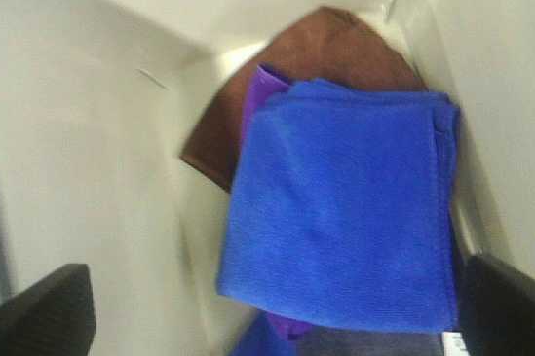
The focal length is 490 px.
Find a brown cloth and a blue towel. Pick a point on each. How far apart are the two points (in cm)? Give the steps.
Brown cloth: pixel (329, 45), depth: about 38.7 cm
Blue towel: pixel (338, 238), depth: about 30.9 cm
Gap in the image plane: about 14.3 cm
Depth gap = 38.7 - 30.9 = 7.8 cm
Distance = sqrt(gap in the image plane^2 + depth gap^2) = sqrt(14.3^2 + 7.8^2) = 16.3 cm
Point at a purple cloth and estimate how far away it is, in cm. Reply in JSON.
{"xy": [267, 83], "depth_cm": 38.3}
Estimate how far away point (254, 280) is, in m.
0.318
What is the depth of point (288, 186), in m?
0.328
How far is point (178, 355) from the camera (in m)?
0.390
